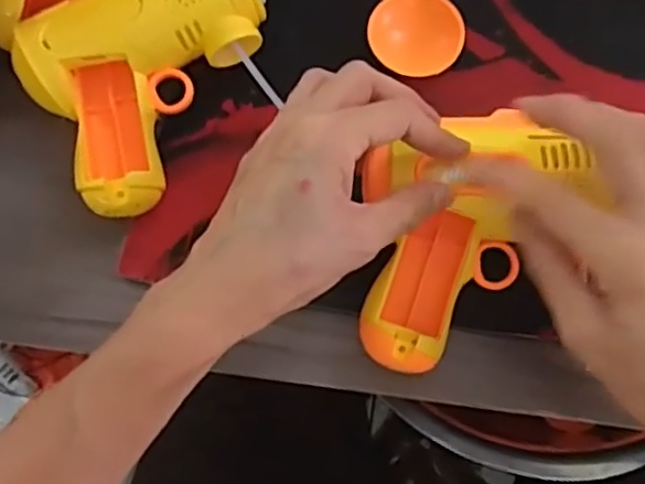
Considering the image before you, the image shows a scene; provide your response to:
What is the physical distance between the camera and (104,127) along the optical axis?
0.38m

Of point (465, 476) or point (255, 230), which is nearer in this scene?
point (255, 230)

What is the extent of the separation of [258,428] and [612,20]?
341mm

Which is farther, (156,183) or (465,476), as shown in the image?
(465,476)

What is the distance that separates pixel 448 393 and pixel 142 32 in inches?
9.65

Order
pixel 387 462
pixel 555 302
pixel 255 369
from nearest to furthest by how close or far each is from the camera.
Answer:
pixel 555 302
pixel 255 369
pixel 387 462

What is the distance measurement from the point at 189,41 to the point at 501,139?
17.2 centimetres

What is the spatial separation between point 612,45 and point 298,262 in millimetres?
250

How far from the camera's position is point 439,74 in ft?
1.25

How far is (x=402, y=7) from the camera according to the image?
15.11 inches

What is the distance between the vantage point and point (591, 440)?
1.772ft

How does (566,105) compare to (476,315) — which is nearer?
(566,105)

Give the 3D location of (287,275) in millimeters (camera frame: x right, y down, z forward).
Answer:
(-13, 12, 267)

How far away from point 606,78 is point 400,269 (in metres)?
0.17

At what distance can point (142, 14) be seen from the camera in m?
0.35

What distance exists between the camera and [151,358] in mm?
271

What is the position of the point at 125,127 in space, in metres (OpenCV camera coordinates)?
(-0.106, -0.063, 0.378)

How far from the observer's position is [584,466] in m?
0.50

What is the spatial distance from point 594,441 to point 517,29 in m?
0.33

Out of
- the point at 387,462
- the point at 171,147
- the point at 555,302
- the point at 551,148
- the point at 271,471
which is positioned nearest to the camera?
the point at 555,302

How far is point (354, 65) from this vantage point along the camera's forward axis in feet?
1.01

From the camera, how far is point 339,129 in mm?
272

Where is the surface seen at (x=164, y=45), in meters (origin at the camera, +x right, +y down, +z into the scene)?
(-0.083, -0.104, 0.363)
